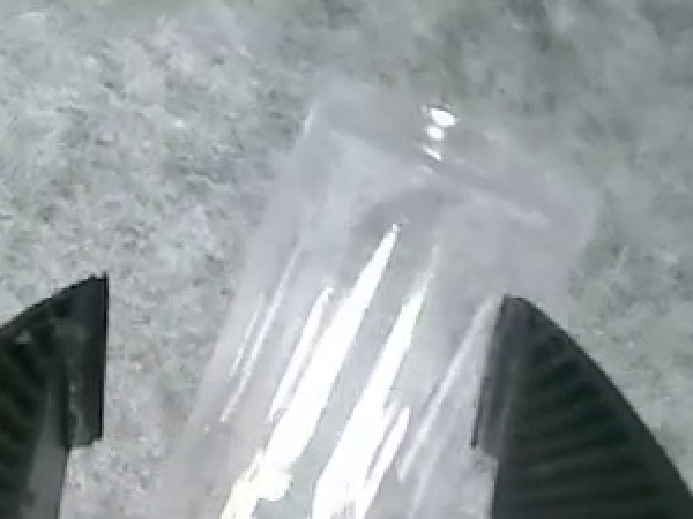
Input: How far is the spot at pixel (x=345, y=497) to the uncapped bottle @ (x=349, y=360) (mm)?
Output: approx. 27 mm
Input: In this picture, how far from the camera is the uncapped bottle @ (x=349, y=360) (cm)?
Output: approx. 19.1 cm
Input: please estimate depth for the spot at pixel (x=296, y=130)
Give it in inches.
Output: approx. 7.1 in
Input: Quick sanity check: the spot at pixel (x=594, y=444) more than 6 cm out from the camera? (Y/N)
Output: Y
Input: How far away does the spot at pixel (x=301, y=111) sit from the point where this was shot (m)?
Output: approx. 0.178 m
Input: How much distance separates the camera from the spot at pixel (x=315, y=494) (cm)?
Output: approx. 20.0 cm
